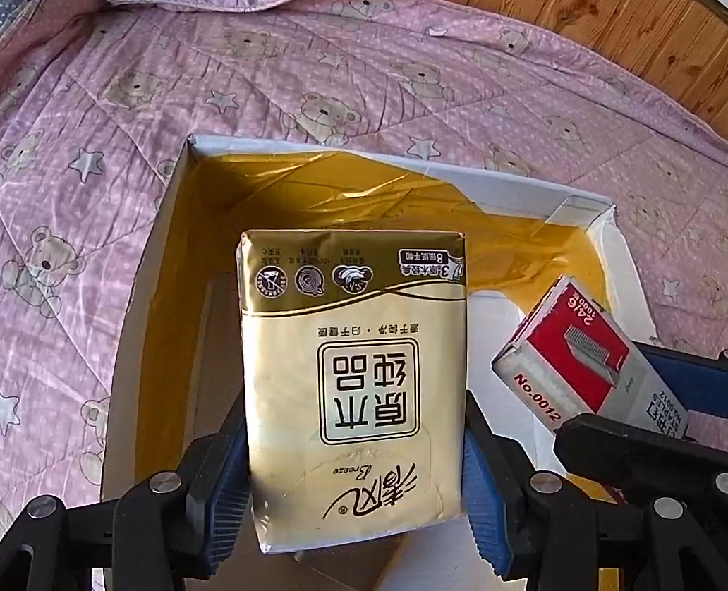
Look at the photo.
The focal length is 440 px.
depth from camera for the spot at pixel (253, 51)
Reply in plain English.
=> From the lens, the spot at pixel (253, 51) is about 36.7 centimetres away.
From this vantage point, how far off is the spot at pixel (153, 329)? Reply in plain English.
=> Measured from the camera, the spot at pixel (153, 329) is 15.9 centimetres away.
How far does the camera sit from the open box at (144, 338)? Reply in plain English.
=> From the look of it, the open box at (144, 338) is 15.0 centimetres from the camera.
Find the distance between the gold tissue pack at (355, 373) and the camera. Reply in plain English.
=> The camera is separated from the gold tissue pack at (355, 373) by 9.2 centimetres.
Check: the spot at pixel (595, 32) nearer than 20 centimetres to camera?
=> nope
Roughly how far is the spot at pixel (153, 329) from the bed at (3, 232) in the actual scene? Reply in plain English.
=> The direct distance between the spot at pixel (153, 329) and the bed at (3, 232) works out to 20.0 centimetres.
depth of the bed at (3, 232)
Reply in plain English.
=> The range from the camera to the bed at (3, 232) is 23.1 centimetres.
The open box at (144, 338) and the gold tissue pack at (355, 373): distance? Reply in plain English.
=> The 3D distance between the open box at (144, 338) and the gold tissue pack at (355, 373) comes to 10.0 centimetres.
